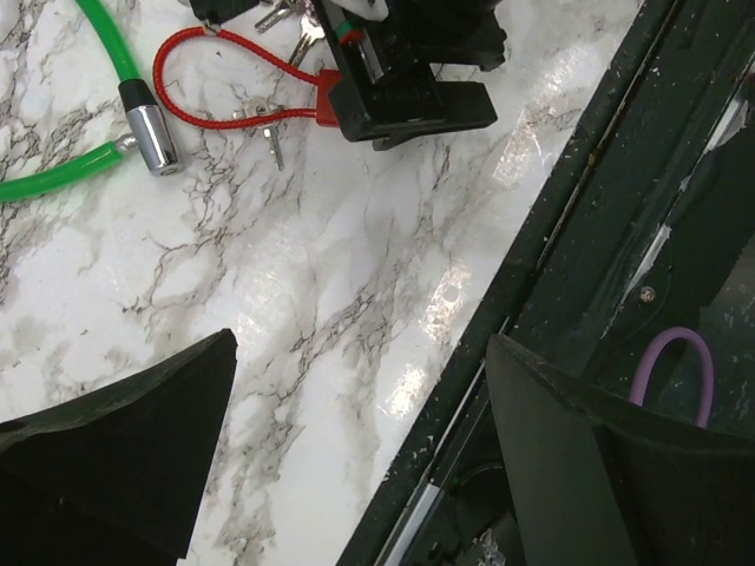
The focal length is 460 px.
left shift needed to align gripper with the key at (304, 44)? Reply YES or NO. YES
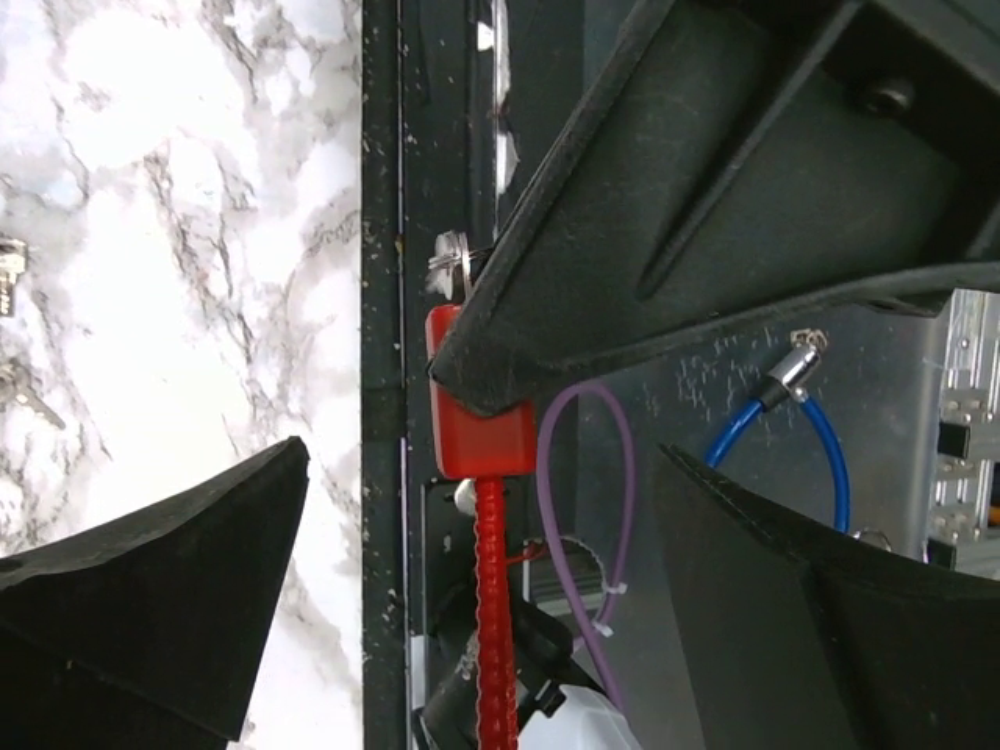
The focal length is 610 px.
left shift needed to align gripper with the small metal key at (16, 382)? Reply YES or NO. YES
